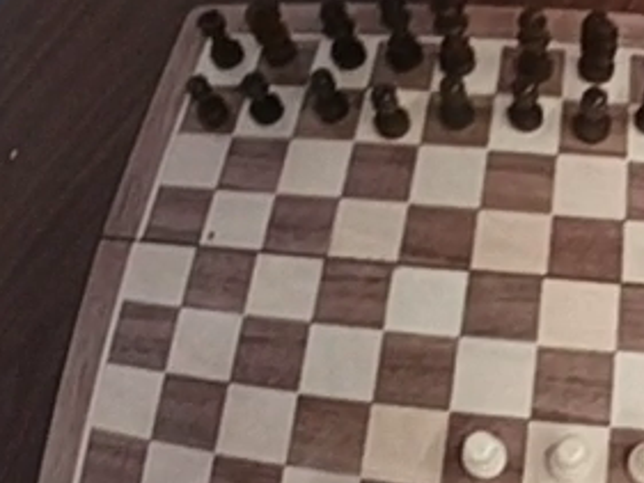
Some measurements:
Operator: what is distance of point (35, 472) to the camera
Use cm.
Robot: 35.0 centimetres
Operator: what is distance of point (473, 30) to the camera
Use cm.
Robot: 36.0 centimetres
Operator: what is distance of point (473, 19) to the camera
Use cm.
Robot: 36.4 centimetres
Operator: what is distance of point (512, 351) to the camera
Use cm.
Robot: 28.9 centimetres
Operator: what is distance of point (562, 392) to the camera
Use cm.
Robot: 27.7 centimetres
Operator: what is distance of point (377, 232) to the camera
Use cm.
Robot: 32.6 centimetres
